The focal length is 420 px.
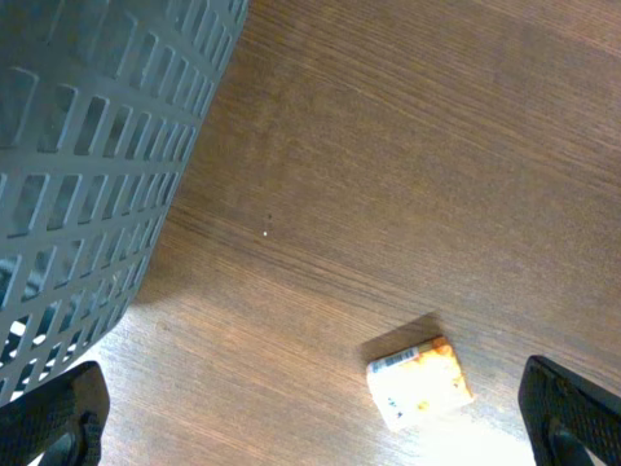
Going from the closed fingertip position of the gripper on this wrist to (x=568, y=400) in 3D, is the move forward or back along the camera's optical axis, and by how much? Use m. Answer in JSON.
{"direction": "back", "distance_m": 0.019}

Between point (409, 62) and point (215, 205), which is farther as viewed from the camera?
point (215, 205)

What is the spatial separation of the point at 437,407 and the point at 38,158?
0.34 m

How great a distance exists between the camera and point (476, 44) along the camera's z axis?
34.2 centimetres

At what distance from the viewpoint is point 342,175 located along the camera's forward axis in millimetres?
363

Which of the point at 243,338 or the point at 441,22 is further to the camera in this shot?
the point at 243,338

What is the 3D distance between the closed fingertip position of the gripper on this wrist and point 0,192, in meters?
0.13

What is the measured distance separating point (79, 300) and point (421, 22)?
1.077 ft

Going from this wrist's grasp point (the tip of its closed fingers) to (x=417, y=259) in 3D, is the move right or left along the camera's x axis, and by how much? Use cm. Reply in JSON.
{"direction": "right", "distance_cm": 9.2}

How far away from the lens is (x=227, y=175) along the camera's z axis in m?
0.37

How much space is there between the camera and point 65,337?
25.9 cm

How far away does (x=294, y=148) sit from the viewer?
365 mm

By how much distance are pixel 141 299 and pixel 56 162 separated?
24.6 centimetres

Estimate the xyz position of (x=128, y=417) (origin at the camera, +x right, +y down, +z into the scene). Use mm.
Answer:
(-176, 178, 405)

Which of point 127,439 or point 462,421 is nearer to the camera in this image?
point 462,421

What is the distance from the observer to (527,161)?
13.63 inches

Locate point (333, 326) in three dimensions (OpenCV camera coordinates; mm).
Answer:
(20, 84, 376)

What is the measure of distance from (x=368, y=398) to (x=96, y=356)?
0.853ft

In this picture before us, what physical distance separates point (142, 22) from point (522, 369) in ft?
1.24

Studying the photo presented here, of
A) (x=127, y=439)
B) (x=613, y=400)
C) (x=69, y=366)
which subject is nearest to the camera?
(x=613, y=400)

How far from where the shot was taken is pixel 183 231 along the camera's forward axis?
0.38m

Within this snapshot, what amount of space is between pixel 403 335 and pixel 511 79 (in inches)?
9.24

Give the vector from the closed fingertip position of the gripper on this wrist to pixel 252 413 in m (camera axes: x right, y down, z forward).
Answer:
(-0.054, 0.135, 0.297)

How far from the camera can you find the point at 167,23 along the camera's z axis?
0.21 metres

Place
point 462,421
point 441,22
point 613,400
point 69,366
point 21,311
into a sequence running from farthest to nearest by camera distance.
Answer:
point 462,421, point 441,22, point 69,366, point 21,311, point 613,400

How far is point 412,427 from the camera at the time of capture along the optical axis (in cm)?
37.8

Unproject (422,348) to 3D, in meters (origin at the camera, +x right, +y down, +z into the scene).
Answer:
(0.095, 0.098, 0.353)
